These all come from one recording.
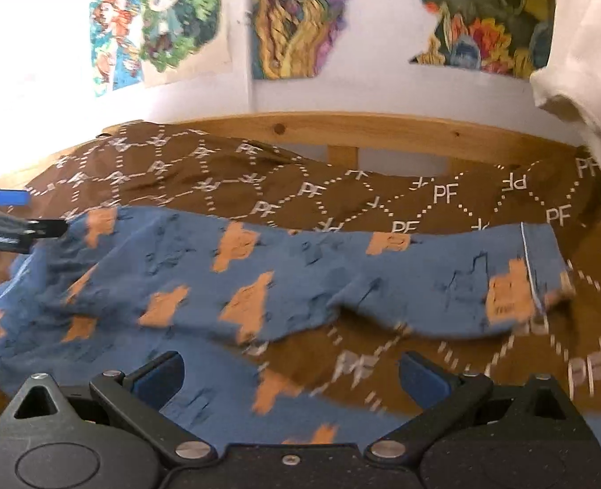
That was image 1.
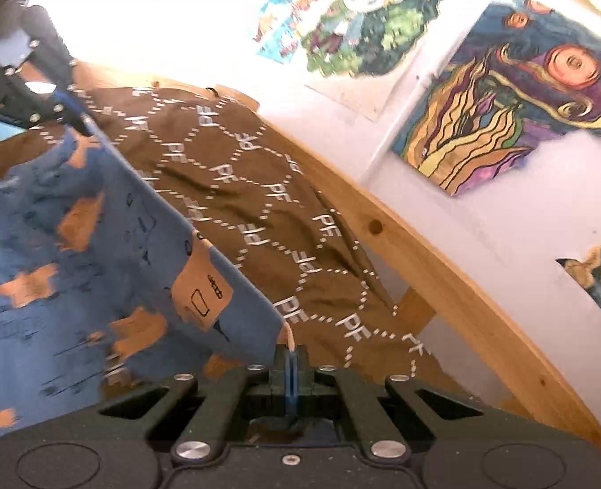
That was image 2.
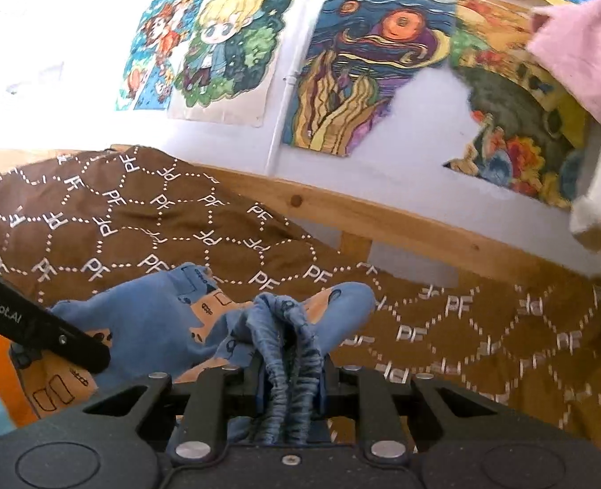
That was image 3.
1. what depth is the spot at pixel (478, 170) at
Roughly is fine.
47 cm
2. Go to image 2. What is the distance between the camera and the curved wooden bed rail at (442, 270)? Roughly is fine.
36 cm
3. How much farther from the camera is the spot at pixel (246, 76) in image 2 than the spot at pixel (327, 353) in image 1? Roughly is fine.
45 cm
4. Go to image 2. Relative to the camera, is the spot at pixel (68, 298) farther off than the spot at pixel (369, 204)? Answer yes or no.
no
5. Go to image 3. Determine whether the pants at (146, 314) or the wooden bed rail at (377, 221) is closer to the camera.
the pants
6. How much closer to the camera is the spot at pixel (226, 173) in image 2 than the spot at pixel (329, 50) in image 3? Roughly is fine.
13 cm
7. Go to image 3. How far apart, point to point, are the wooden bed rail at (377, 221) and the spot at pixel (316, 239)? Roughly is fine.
10 cm
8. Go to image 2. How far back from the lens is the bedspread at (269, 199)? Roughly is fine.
40 cm
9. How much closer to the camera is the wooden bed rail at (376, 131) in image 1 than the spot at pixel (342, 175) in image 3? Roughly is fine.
9 cm
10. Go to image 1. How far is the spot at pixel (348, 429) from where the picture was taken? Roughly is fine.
22 cm
